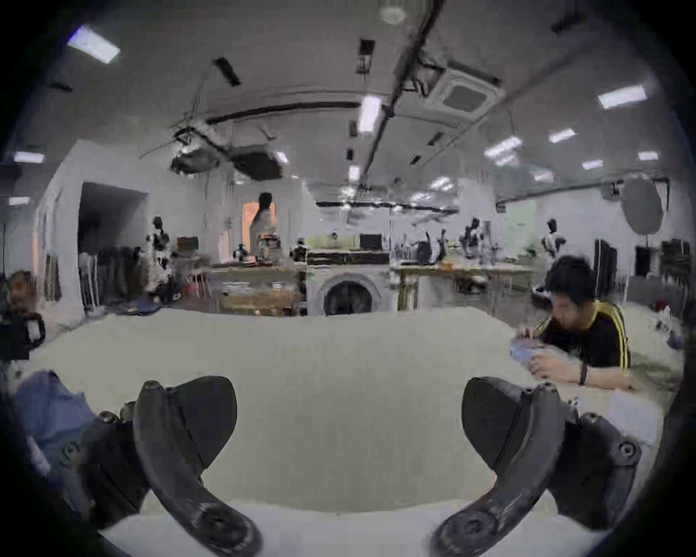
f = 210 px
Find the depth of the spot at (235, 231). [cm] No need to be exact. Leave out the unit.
598
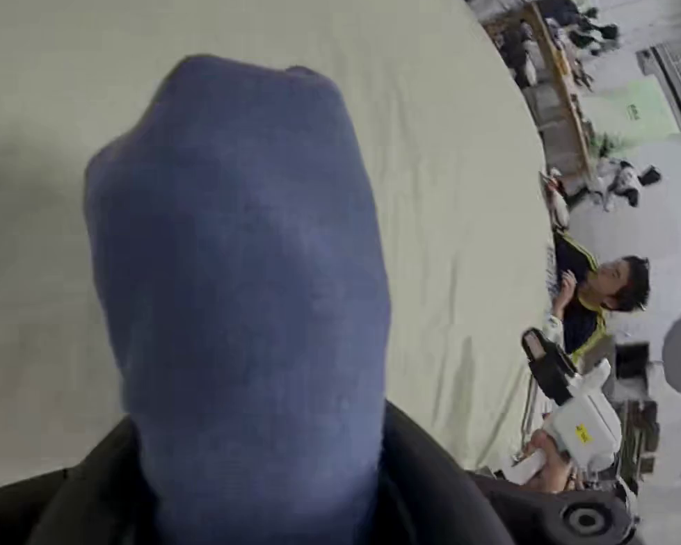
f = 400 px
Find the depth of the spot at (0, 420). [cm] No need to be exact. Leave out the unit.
13
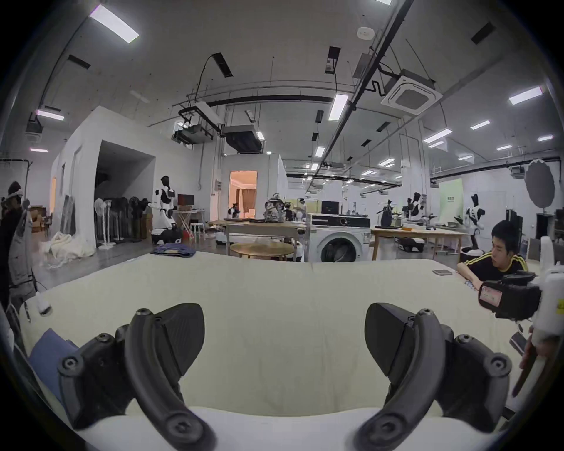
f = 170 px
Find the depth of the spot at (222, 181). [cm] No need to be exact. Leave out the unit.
651
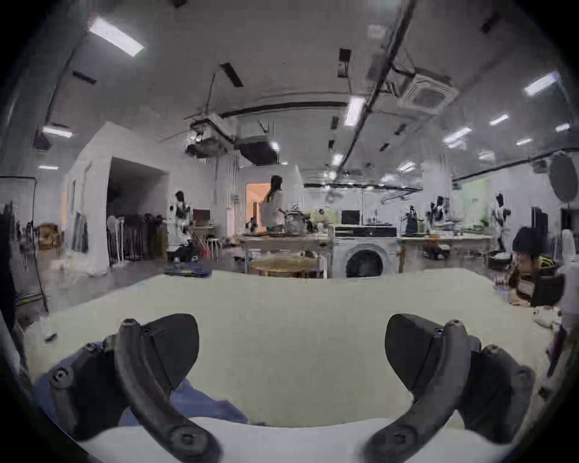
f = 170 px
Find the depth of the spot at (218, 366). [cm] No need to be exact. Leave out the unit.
29
